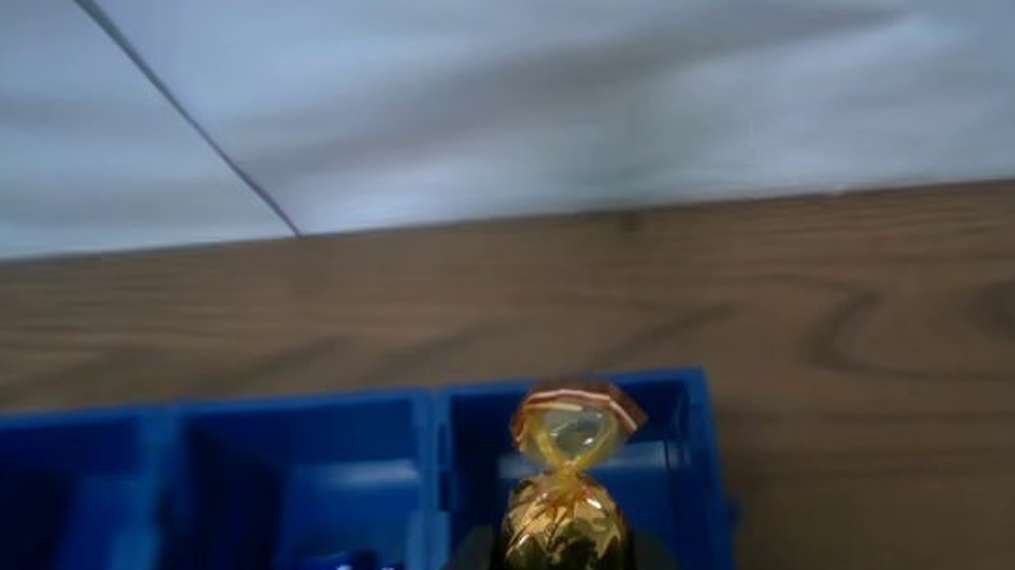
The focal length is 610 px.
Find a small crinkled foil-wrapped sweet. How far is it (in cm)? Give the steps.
Pixel: (565, 531)
Edge pixels: (503, 522), (626, 533)
Size in pixels = sqrt((626 - 503)^2 + (533 - 522)^2) = 123 px
Real size ≈ 1.7 cm
Depth = focal length * real size / size in pixels = 610 * 1.7 / 123 = 8.4 cm
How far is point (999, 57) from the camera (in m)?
0.268
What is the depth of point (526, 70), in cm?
25.6
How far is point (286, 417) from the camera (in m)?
0.237
